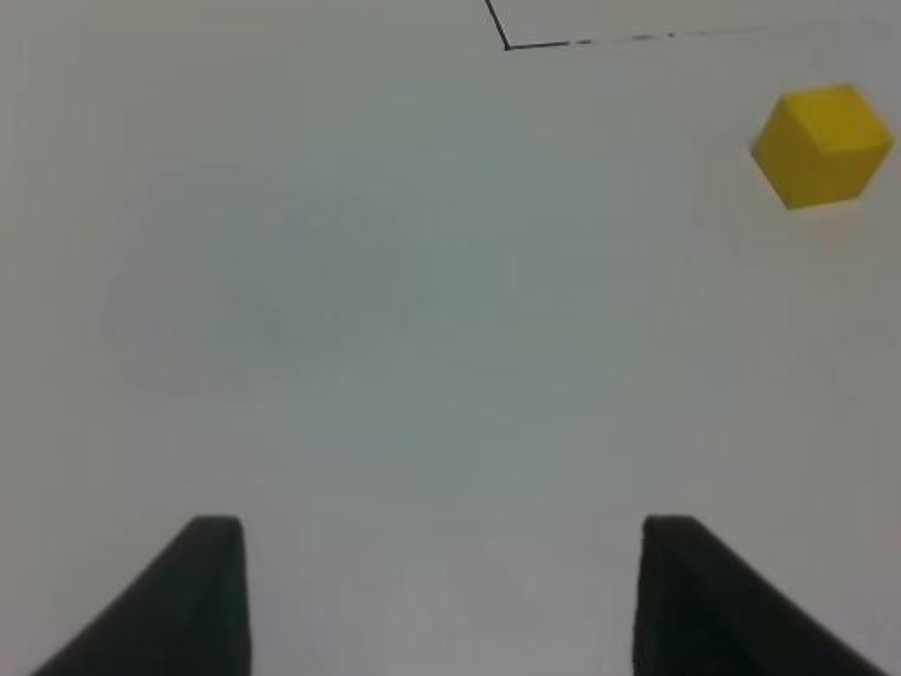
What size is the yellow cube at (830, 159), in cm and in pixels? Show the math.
Physical size ≈ 5.7 cm
Opposite edges: (785, 96), (856, 195)
Apparent size = sqrt((856 - 785)^2 + (195 - 96)^2) = 122 px
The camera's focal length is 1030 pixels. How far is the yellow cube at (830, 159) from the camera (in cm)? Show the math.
Depth = focal length * physical size / apparent size = 1030 * 5.7 / 122 = 48.1 cm
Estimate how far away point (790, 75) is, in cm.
53.7
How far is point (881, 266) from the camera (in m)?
0.463
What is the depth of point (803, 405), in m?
0.418
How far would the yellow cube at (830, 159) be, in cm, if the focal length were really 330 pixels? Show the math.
Depth = focal length * physical size / apparent size = 330 * 5.7 / 122 = 15.4 cm
